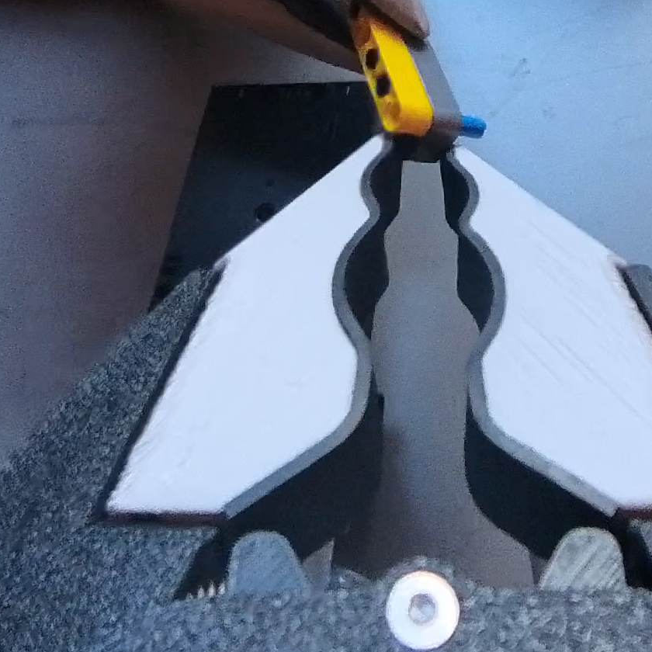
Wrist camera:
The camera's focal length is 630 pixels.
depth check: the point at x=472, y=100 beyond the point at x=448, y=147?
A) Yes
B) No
A
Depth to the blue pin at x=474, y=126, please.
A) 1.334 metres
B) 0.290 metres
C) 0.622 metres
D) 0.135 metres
D
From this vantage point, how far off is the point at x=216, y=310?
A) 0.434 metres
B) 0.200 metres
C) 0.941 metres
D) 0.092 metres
D
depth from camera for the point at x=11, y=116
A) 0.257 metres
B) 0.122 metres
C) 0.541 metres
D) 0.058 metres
A
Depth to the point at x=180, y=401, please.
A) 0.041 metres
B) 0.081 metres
B
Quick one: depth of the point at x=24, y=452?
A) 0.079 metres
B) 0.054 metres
A
